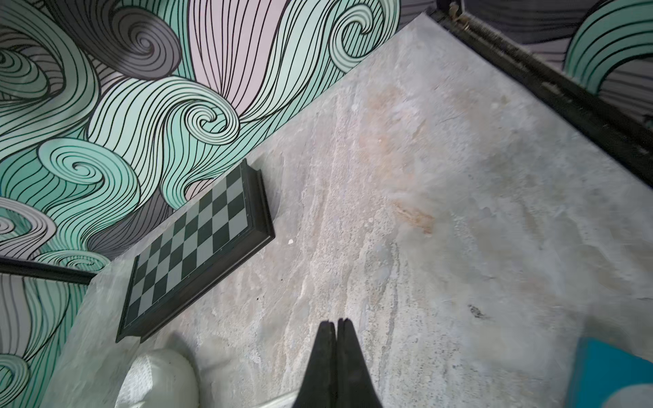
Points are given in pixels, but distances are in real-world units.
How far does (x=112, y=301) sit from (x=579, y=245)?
34.98 inches

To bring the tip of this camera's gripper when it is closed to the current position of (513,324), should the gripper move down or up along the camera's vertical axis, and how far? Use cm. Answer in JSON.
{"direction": "down", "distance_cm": 3.5}

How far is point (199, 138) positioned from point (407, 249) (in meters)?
0.49

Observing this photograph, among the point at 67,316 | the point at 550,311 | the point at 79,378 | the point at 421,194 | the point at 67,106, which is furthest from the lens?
the point at 67,316

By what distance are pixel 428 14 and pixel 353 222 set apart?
0.33 m

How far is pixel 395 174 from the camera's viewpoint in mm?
272

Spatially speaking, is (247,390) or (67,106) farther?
(67,106)

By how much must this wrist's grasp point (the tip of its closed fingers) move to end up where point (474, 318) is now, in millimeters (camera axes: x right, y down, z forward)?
(114, 37, 89)

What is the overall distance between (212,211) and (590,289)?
0.45m

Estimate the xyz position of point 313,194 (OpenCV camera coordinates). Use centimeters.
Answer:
(-2.6, -0.9, 32.8)

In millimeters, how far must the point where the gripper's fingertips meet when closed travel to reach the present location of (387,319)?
143

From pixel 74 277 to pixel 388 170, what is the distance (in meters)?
1.03

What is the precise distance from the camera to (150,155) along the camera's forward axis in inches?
20.04

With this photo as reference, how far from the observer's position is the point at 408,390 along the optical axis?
18.9cm

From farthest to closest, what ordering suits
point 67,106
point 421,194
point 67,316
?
point 67,316
point 67,106
point 421,194

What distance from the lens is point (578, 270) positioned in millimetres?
163

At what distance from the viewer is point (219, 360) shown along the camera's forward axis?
0.996ft

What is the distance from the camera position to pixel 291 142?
413mm

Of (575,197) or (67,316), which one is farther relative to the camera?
(67,316)

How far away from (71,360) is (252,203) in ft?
2.28

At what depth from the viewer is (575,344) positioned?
0.15m

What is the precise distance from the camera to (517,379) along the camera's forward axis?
0.515 feet

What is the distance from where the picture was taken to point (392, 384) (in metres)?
0.20

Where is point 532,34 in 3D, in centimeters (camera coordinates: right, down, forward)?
(21.7, -16.9, 24.8)

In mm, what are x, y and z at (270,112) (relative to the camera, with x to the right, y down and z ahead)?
(-132, -177, 487)

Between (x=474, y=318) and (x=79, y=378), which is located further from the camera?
(x=79, y=378)

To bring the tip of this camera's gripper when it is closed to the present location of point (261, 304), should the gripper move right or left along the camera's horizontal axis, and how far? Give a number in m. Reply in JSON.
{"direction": "left", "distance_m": 0.094}
